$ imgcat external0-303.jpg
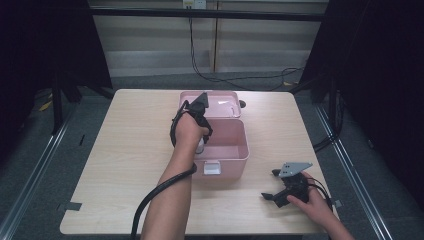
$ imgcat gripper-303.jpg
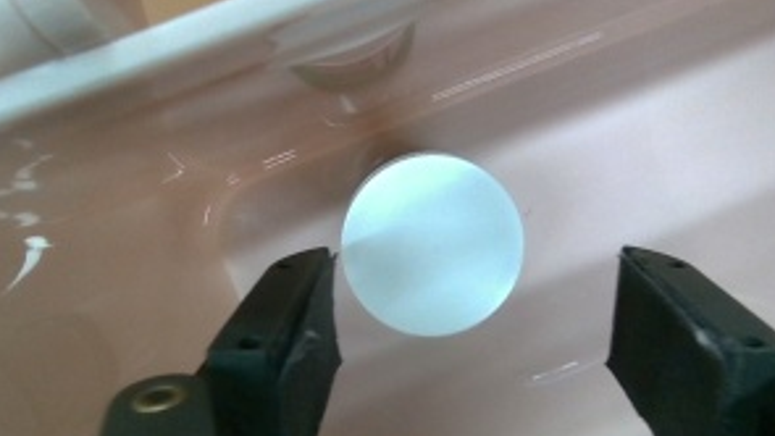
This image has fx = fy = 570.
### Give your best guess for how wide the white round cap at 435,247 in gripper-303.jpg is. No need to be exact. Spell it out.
Four centimetres

